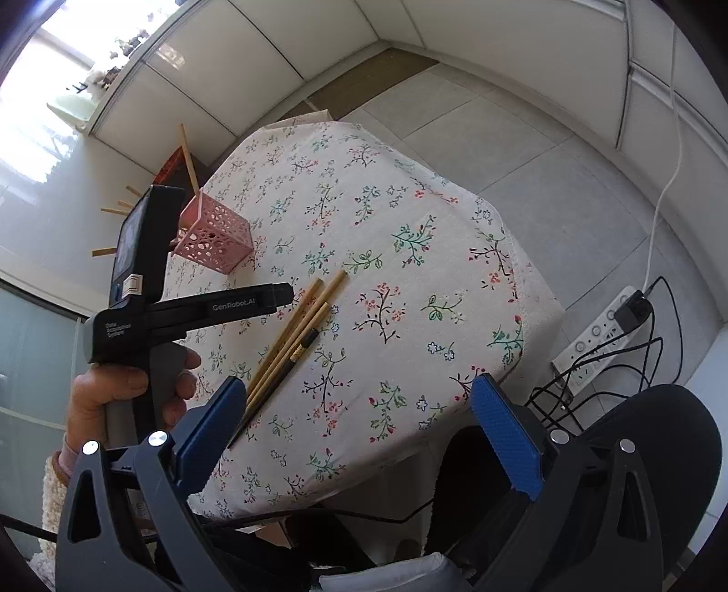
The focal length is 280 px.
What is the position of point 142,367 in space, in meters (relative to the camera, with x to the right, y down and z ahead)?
(-0.134, 0.041, 0.132)

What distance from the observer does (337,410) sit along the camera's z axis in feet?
0.809

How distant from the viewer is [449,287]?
9.15 inches

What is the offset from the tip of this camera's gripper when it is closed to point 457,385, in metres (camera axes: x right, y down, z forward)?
(0.076, 0.030, 0.077)

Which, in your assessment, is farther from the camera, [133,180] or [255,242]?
[133,180]

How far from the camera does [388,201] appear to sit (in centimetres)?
29.2

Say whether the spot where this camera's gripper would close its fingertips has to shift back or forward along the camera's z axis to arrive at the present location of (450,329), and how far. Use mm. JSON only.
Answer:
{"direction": "forward", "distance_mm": 92}

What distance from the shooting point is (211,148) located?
3.422ft

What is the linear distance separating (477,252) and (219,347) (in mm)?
344

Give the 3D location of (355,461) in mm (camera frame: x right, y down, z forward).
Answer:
(-4, 145, 224)

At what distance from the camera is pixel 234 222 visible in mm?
377

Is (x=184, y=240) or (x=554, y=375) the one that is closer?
(x=184, y=240)

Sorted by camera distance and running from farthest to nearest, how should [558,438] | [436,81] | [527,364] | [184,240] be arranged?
1. [436,81]
2. [184,240]
3. [527,364]
4. [558,438]

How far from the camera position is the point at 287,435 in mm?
263

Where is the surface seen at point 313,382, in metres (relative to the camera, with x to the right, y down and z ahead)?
(-0.046, 0.081, 0.269)

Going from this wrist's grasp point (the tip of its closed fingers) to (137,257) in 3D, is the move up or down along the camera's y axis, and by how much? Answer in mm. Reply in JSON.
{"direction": "up", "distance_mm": 63}

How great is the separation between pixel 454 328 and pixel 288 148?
0.431 meters

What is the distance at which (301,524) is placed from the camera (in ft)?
1.363

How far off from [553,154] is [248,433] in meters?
0.779

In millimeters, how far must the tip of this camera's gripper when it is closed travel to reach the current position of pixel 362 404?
122

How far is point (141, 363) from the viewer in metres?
0.130

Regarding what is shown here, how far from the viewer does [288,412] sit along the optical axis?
0.272 meters

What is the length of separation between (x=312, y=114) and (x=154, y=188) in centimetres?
55.4

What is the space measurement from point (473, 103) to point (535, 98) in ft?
0.633

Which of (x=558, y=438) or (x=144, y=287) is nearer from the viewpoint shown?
(x=558, y=438)

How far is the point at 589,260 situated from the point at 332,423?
0.504 metres

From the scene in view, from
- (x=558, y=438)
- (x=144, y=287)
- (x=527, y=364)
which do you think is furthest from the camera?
(x=527, y=364)
